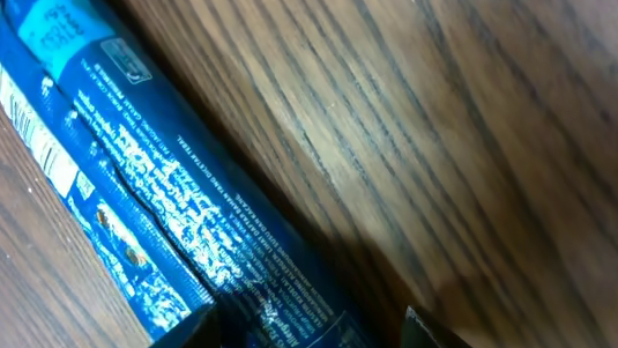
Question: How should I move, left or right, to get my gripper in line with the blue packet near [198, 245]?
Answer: left

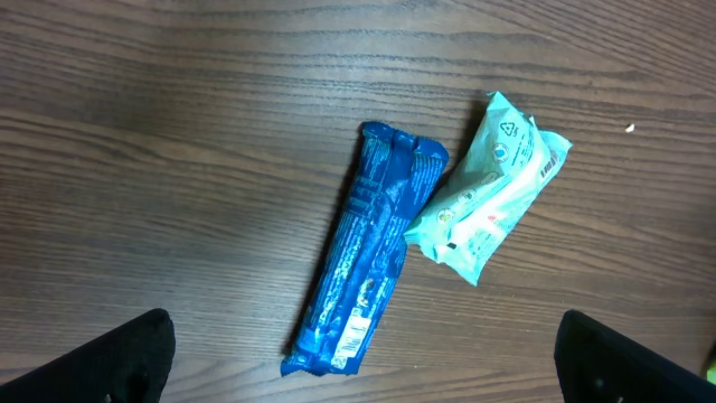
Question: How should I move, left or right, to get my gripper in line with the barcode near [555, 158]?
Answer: right

